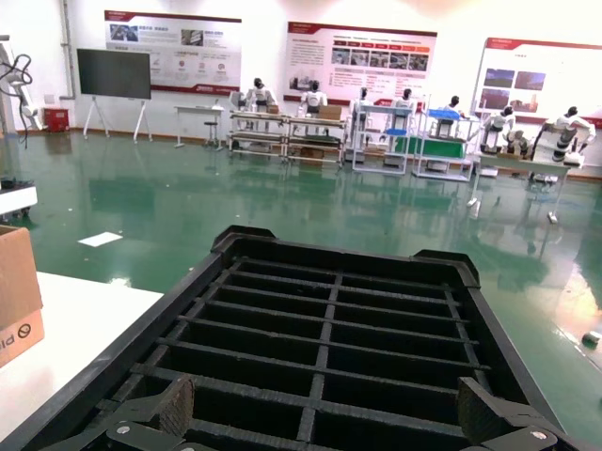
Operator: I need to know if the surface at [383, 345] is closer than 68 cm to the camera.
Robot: yep
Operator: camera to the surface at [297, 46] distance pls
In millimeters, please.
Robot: That's 5921 mm.
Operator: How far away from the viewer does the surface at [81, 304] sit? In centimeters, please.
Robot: 59.6 cm or so.
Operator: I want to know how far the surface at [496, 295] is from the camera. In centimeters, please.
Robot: Looks like 238.5 cm.
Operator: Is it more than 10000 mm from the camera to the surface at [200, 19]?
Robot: nope
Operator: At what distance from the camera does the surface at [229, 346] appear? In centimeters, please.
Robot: About 36.4 cm from the camera.
